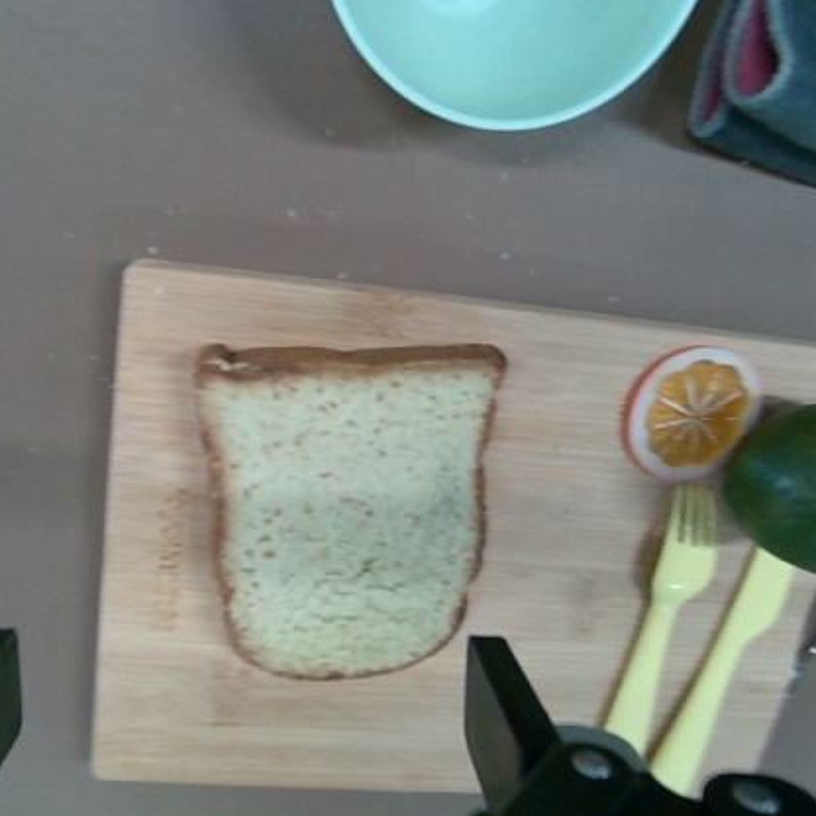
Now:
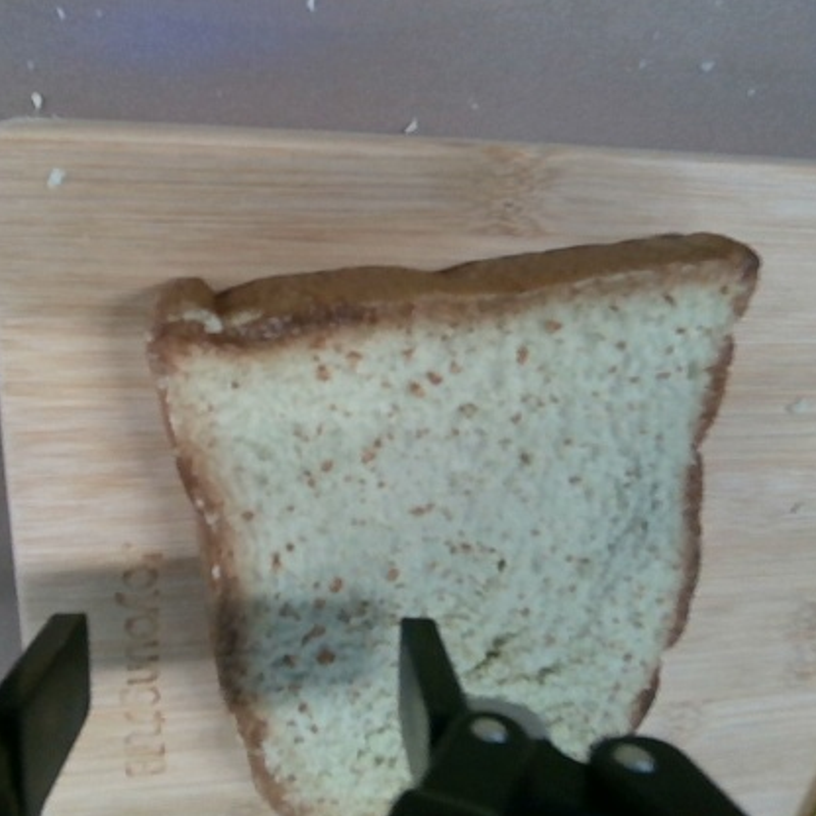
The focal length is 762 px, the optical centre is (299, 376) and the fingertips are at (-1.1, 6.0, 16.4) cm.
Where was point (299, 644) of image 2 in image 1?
[254, 544]
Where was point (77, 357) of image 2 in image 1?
[157, 378]
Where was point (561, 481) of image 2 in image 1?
[402, 468]
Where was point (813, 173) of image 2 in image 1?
[557, 318]
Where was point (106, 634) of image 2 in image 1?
[151, 535]
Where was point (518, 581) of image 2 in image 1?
[379, 524]
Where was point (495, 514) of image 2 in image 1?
[365, 483]
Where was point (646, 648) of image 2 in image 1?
[457, 579]
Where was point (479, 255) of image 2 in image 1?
[368, 346]
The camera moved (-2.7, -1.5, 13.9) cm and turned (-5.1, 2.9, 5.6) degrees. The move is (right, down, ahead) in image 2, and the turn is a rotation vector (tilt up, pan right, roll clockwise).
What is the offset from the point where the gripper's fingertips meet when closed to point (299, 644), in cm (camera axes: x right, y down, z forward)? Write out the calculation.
In image 1: (254, 544)
Lens distortion: small
Corrected for the turn = (254, 544) rotated by (5.1, -2.9, -5.6) degrees = (229, 480)
Disparity in y = 480 - 644 = -164 px
Pixels from centre = 480 - 376 = 104 px
Depth = (focal length * move down - pixels from centre * move ahead) / disparity = (762 * (-1.5) - 104 * 13.9) / (-164) = (-1143 - 1445.6) / (-164) = -2588.6 / (-164) = 15.8 cm
Right of the camera = (x - centre x) * depth / focal length = (299 - 299) * 15.8 / 762 = 0.0 cm
Down from the camera = (y - centre y) * depth / focal length = (644 - 376) * 15.8 / 762 = 5.6 cm
From the fingertips = (right, down, depth) - fingertips = (0.0, 5.6, 15.8) - (-1.1, 6.0, 16.4) = (1.1, -0.4, -0.6) cm
Is that point where the fingertips would close? yes
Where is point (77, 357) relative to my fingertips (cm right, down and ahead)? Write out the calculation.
In image 1: (157, 378)
Lens distortion: small
Corrected for the turn = (157, 378) rotated by (5.1, -2.9, -5.6) degrees = (114, 326)
Disparity in x = 114 - 77 = 37 px
Pixels from centre = 114 - 299 = -185 px
Depth = (focal length * move right - pixels from centre * move ahead) / disparity = (762 * (-2.7) - (-185) * 13.9) / 37 = (-2057.4 - (-2571.5)) / 37 = 514.1 / 37 = 13.9 cm
Right of the camera = (x - centre x) * depth / focal length = (77 - 299) * 13.9 / 762 = -4.0 cm
Down from the camera = (y - centre y) * depth / focal length = (357 - 376) * 13.9 / 762 = -0.3 cm
From the fingertips = (right, down, depth) - fingertips = (-4.0, -0.3, 13.9) - (-1.1, 6.0, 16.4) = (-2.9, -6.3, -2.5) cm
Is that point where the fingertips would close? no
